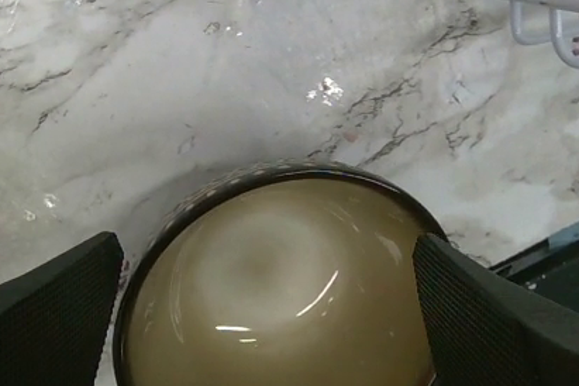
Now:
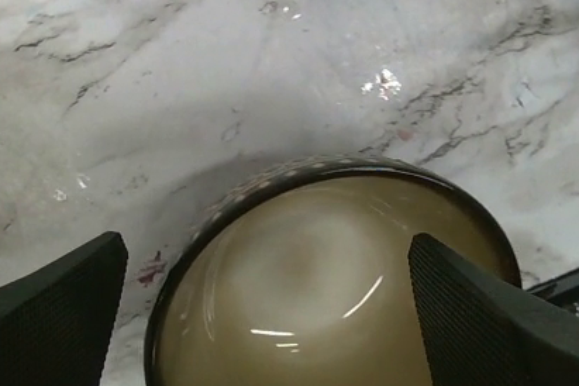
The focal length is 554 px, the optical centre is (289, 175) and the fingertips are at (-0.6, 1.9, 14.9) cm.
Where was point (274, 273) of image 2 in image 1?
[236, 273]
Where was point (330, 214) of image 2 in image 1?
[284, 216]
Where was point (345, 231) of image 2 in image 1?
[302, 231]
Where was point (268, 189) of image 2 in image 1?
[215, 197]
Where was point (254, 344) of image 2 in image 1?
[219, 340]
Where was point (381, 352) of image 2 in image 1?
[340, 342]
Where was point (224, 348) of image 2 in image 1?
[191, 346]
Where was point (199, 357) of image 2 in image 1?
[167, 356]
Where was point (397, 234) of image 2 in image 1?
[348, 231]
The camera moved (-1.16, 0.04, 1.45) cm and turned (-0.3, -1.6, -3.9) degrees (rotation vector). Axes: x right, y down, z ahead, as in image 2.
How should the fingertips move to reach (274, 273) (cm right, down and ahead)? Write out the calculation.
Match in image 1: (236, 273)
Lens distortion: small
Without the rotation = (236, 273) rotated by (0.3, 1.6, 3.9) degrees = (245, 266)
Disparity in x = 245 − 274 = -29 px
Pixels from centre = 245 − 289 = -44 px
Depth = (focal length × move right − pixels from centre × move ahead) / disparity = (554 × (-1.16) − (-44) × 1.45) / (-29) = (-642.64 − (-63.8)) / (-29) = -578.84 / (-29) = 20.0 cm
Right of the camera = (x − centre x) × depth / focal length = (274 − 289) × 20.0 / 554 = -0.5 cm
Down from the camera = (y − centre y) × depth / focal length = (273 − 175) × 20.0 / 554 = 3.5 cm
Offset = (right, down, depth) − fingertips = (-0.5, 3.5, 20.0) − (-0.6, 1.9, 14.9) = (0.1, 1.6, 5.1) cm
Would the fingertips close on that exact spot? no
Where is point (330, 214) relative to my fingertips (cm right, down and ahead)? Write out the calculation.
Match in image 1: (284, 216)
Lens distortion: small
Without the rotation = (284, 216) rotated by (0.3, 1.6, 3.9) degrees = (297, 213)
Disparity in x = 297 − 330 = -33 px
Pixels from centre = 297 − 289 = 8 px
Depth = (focal length × move right − pixels from centre × move ahead) / disparity = (554 × (-1.16) − 8 × 1.45) / (-33) = (-642.64 − 11.6) / (-33) = -654.24 / (-33) = 19.8 cm
Right of the camera = (x − centre x) × depth / focal length = (330 − 289) × 19.8 / 554 = 1.5 cm
Down from the camera = (y − centre y) × depth / focal length = (214 − 175) × 19.8 / 554 = 1.4 cm
Offset = (right, down, depth) − fingertips = (1.5, 1.4, 19.8) − (-0.6, 1.9, 14.9) = (2.1, -0.5, 4.9) cm
Would the fingertips close on that exact spot? no
